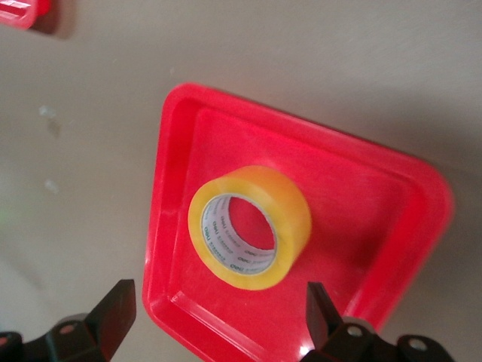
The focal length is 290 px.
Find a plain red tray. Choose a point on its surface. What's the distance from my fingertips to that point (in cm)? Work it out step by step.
Where the fingertips would meet: pixel (223, 288), depth ≈ 16.4 cm
Plain red tray: pixel (380, 204), depth ≈ 24.6 cm
Ahead = object depth - fingertip depth = 24.6 - 16.4 = 8.2 cm
Right of the fingertips ≈ 12.8 cm
Down from the fingertips ≈ -4.1 cm
Total distance = √(ahead² + right² + down²) = √(8.2² + 12.8² + (-4.1)²) = 15.7 cm
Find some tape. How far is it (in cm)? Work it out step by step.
Pixel: (248, 267)
Edge pixels: (198, 254), (305, 201)
Span in pixels = √((305 - 198)² + (254 - 201)²) = 119 px
Actual span ≈ 12.0 cm
Depth = focal length × actual span / span in pixels = 290 × 12.0 / 119 = 29.2 cm
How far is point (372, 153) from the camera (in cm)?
21.2
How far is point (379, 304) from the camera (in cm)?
24.6
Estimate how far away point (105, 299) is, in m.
0.128
